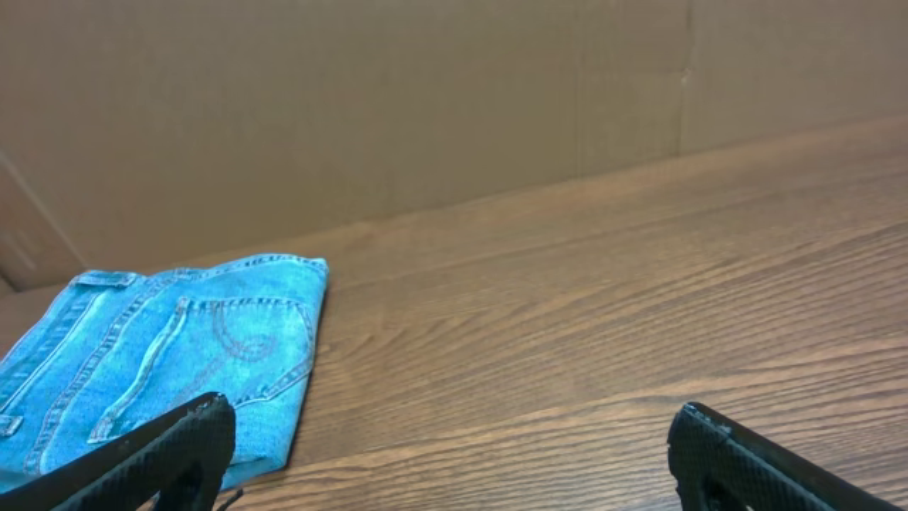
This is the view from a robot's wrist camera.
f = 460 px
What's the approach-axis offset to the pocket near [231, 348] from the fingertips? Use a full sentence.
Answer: Moving straight along its axis, the tool tip reaches the level of the pocket near [231, 348] after 21.7 cm.
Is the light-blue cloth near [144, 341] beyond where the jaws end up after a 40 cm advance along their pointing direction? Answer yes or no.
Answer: no
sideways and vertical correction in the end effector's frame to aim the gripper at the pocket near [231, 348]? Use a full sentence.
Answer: In the gripper's frame, pointing the fingers straight at the pocket near [231, 348] calls for a shift of 17.3 cm to the left and 14.9 cm down.
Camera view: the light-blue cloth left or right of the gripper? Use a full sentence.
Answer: For alignment with the light-blue cloth, the direction of travel is left.
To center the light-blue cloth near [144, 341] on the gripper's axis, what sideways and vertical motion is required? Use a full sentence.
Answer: The sideways and vertical offset from the gripper's axis to the light-blue cloth near [144, 341] is 25.1 cm to the left and 15.1 cm down.
